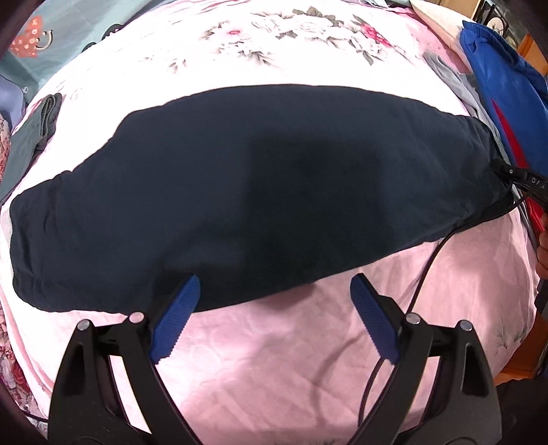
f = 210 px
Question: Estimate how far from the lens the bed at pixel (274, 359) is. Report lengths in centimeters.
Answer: 12.3 cm.

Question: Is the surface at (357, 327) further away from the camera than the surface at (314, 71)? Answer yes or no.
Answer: No.

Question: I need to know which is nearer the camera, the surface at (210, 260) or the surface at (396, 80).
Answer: The surface at (210, 260).

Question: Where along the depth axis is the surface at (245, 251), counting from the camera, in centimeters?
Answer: 12.1 cm.

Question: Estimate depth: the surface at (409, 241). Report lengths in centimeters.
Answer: 13.2 cm.

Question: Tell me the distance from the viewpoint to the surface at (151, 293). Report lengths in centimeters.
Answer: 11.6 cm.

